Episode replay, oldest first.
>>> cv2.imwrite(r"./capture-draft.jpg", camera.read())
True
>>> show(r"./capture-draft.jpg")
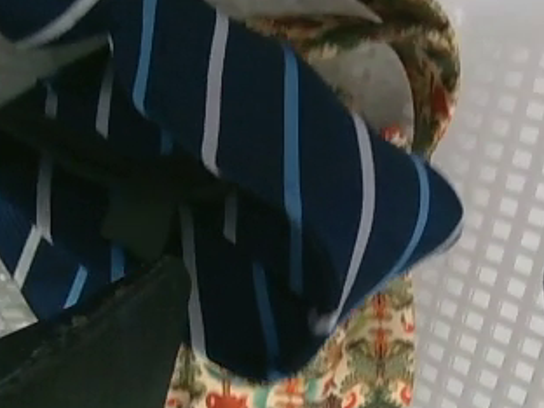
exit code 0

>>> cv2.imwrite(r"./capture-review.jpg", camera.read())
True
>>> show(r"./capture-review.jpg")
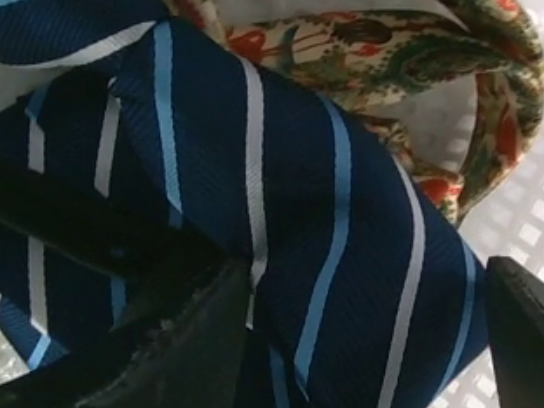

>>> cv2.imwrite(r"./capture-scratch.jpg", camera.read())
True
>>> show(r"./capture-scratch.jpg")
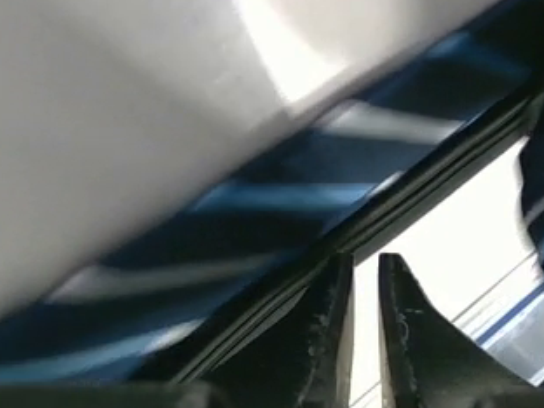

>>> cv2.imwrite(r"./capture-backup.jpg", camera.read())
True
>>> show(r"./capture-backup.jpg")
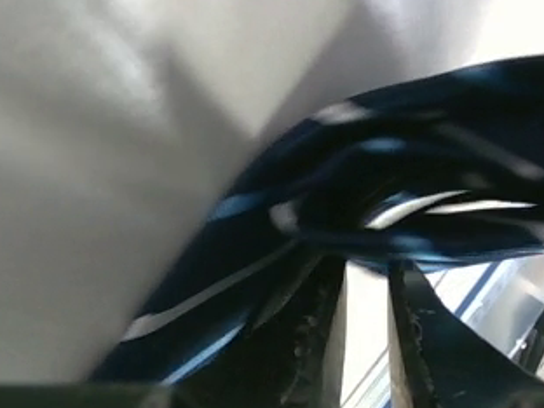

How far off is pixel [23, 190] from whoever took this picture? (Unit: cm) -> 8.4
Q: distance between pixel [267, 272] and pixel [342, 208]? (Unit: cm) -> 1.9
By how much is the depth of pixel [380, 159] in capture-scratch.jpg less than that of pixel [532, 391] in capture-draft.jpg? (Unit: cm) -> 15.4
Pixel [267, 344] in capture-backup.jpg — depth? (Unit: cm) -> 9.5
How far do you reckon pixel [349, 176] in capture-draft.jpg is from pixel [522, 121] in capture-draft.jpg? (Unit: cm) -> 14.0
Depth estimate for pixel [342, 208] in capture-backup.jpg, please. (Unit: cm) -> 13.2
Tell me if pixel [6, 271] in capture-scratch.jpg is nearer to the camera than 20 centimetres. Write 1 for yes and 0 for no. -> 1
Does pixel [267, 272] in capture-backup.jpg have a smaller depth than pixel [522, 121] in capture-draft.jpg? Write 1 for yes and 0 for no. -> 1
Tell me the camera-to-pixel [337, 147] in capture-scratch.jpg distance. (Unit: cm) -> 12.0
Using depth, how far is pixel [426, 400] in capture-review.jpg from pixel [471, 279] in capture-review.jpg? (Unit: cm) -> 2.7
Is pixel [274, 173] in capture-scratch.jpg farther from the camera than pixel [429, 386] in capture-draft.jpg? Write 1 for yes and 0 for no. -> 0
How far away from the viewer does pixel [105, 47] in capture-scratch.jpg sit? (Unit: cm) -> 8.3
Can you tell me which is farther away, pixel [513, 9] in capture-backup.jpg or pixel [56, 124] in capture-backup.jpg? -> pixel [513, 9] in capture-backup.jpg
